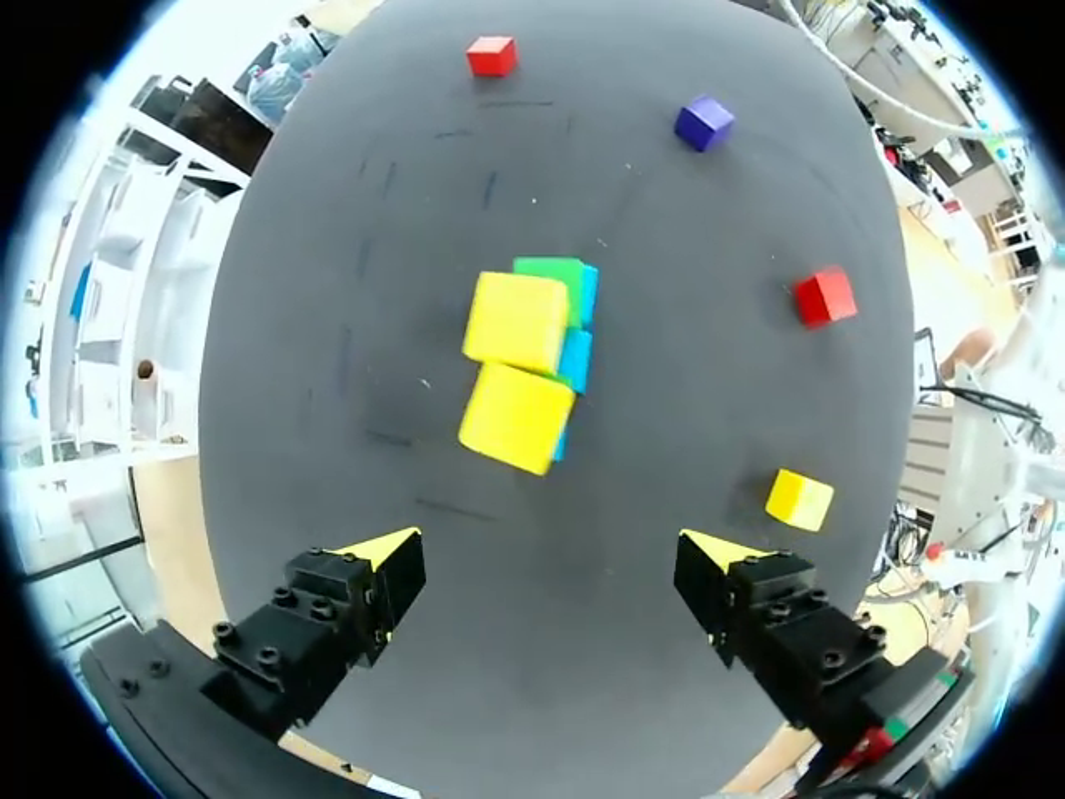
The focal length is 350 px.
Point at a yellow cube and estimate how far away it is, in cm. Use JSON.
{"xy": [516, 416], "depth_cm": 11.5}
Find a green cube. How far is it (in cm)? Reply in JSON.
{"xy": [568, 270], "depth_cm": 14.2}
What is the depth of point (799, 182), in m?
0.184
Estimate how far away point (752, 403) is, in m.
0.194
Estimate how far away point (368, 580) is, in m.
0.069
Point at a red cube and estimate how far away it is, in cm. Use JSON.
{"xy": [822, 295], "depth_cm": 15.9}
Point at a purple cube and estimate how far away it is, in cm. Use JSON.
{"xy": [693, 125], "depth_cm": 17.1}
